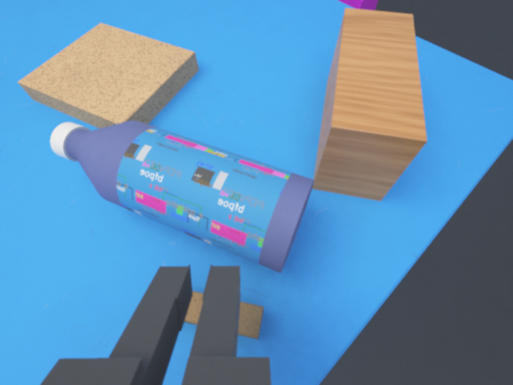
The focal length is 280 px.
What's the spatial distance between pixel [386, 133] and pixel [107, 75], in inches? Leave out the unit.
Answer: 10.9
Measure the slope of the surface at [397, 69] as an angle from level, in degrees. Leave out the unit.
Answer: 0
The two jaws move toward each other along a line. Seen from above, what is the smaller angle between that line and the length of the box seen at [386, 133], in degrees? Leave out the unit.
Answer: 77
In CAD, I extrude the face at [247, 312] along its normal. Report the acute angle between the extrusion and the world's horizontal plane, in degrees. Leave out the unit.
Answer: 90
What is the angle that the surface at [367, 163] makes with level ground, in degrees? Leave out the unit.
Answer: 90
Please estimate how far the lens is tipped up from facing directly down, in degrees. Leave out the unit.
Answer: 30
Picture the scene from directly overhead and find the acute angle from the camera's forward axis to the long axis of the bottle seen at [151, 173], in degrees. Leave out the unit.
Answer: 66
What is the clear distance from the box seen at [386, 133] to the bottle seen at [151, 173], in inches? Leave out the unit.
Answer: 0.8
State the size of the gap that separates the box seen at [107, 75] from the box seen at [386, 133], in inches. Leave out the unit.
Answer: 5.9
